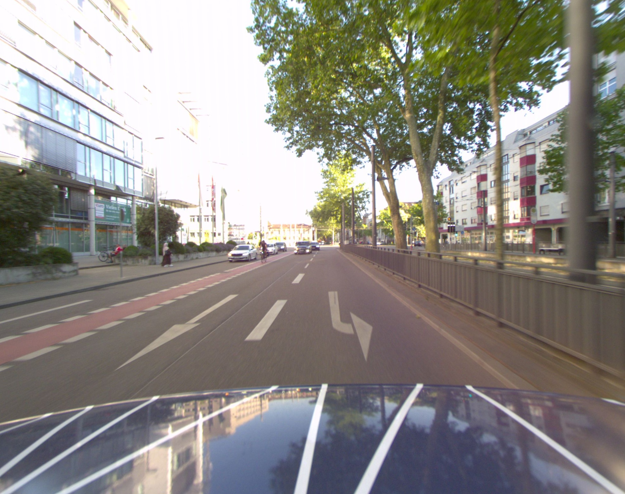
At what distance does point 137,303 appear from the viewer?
8.65 metres

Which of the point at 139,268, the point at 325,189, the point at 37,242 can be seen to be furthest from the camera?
the point at 325,189

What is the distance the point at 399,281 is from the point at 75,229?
92.3ft

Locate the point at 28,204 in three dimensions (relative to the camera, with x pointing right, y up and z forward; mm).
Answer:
(-10694, 1624, 11147)

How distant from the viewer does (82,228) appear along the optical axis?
89.7ft

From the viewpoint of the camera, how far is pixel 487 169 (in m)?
46.0

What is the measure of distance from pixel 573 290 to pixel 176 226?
947 inches

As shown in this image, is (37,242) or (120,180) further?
(120,180)

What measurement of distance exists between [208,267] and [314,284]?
11.7 metres

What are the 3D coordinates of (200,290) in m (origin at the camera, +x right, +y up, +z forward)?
(-4.08, -1.59, 10.55)

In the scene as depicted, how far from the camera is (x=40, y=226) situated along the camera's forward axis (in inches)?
460

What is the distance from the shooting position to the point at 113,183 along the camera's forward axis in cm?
2705

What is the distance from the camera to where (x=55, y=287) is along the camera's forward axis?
448 inches

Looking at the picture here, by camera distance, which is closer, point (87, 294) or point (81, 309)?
point (81, 309)

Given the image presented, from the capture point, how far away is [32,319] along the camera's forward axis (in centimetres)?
725

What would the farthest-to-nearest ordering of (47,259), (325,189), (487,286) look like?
(325,189) > (47,259) > (487,286)

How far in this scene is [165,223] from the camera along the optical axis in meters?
21.9

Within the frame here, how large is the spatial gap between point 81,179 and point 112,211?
4.88m

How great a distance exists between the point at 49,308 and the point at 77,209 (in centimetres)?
2141

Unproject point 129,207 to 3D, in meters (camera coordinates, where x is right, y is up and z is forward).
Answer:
(-18.99, 4.09, 30.26)

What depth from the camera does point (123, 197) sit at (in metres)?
30.8

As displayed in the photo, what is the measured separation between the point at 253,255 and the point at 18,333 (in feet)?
62.1

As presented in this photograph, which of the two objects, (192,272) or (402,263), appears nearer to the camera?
(402,263)
